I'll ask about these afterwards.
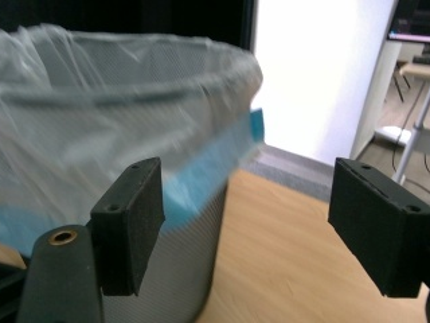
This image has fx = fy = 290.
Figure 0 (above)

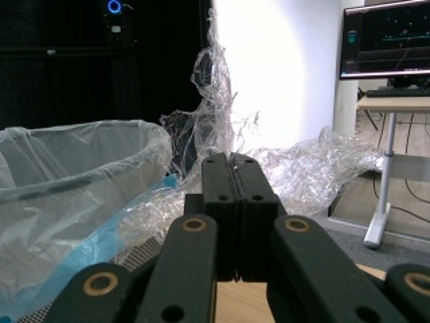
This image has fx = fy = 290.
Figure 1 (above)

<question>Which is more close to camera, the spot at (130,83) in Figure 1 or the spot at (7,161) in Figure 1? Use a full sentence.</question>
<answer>Checking the spot at (130,83) in Figure 1 against the spot at (7,161) in Figure 1, the one with less depth is the spot at (7,161) in Figure 1.</answer>
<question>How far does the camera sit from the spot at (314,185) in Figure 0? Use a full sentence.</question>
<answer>The estimated depth of the spot at (314,185) in Figure 0 from the camera is 173.1 centimetres.</answer>
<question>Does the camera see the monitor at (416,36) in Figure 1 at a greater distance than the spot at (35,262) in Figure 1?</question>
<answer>yes</answer>
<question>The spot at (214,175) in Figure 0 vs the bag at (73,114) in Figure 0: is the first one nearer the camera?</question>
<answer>no</answer>
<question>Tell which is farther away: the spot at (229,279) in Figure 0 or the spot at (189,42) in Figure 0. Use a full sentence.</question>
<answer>Of the spot at (229,279) in Figure 0 and the spot at (189,42) in Figure 0, the camera is farther from the spot at (229,279) in Figure 0.</answer>
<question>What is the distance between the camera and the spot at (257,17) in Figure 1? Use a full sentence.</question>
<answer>The depth of the spot at (257,17) in Figure 1 is 165.6 centimetres.</answer>
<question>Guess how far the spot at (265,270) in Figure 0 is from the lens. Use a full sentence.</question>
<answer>Relative to the camera, the spot at (265,270) in Figure 0 sits at a depth of 39.3 centimetres.</answer>
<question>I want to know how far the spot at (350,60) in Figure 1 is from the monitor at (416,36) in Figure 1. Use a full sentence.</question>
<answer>The spot at (350,60) in Figure 1 and the monitor at (416,36) in Figure 1 sit about 29.0 centimetres from each other.</answer>
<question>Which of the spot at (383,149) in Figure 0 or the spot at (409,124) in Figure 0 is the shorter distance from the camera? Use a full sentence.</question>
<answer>Weighing the spot at (383,149) in Figure 0 against the spot at (409,124) in Figure 0 for camera distance, the nearer is the spot at (383,149) in Figure 0.</answer>
